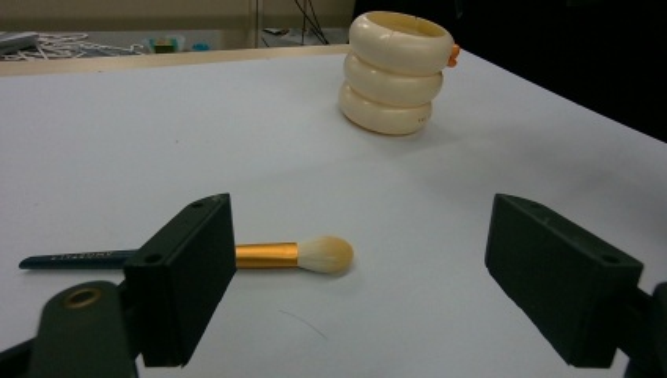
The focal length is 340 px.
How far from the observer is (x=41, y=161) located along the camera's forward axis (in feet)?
0.823

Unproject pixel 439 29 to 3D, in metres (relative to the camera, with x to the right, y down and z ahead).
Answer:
(0.105, -0.159, 0.338)

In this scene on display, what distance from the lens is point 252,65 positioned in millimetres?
444

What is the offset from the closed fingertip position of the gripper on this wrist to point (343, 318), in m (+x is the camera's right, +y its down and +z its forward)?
(-0.004, 0.067, 0.081)

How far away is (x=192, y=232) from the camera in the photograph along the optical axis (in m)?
0.075

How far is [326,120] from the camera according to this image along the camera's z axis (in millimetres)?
364

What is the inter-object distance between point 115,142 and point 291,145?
147mm

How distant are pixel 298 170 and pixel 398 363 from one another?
0.168m

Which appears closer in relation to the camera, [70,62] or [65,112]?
[65,112]

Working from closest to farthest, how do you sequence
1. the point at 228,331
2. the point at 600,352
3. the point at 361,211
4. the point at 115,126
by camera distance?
the point at 600,352 → the point at 228,331 → the point at 361,211 → the point at 115,126

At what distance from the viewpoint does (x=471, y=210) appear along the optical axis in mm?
289

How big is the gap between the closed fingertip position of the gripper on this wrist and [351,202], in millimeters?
159

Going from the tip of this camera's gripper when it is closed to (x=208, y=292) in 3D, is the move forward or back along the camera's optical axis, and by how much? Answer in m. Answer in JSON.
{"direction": "back", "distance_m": 0.033}

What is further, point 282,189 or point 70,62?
point 70,62

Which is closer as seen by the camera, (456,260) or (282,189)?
(456,260)

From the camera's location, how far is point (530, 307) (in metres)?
0.084

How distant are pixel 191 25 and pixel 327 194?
1.616m

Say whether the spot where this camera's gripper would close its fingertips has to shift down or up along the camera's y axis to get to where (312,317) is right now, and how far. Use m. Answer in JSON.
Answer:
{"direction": "down", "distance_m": 0.065}

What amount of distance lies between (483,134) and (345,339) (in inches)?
12.06

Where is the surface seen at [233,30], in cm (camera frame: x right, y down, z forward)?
(-49.0, -77.6, 166.6)

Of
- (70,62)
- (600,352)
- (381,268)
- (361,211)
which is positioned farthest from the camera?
(70,62)

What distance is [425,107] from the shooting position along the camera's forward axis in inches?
13.71

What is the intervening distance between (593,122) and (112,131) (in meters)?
0.590

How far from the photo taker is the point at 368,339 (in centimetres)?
18.8

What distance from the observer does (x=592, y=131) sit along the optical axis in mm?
453

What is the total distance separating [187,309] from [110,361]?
0.082ft

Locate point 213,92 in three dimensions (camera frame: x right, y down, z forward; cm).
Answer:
(-13.2, -10.7, 37.4)
